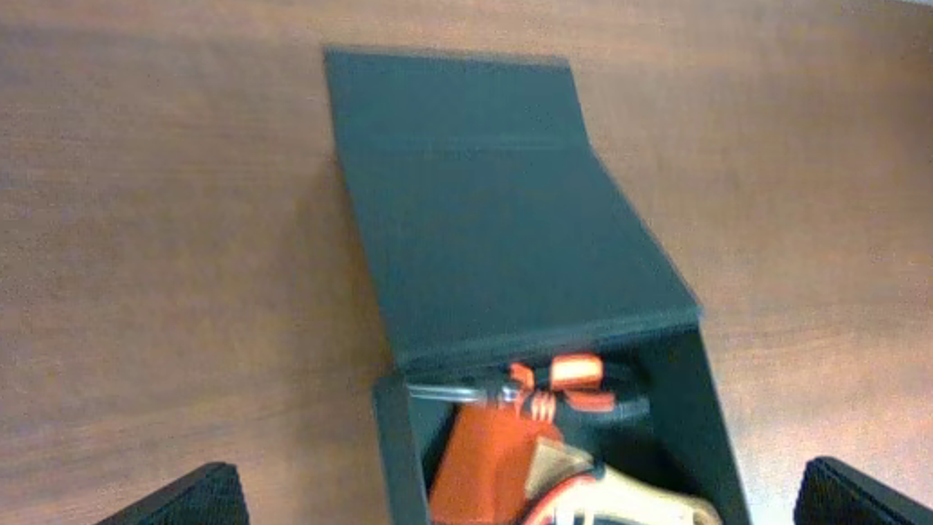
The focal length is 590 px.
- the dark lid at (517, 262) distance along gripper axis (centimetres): 25.6
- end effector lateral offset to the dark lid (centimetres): left 0.5
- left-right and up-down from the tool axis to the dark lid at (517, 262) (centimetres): left 0.5 and down 7.3
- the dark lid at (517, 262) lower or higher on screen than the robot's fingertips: higher
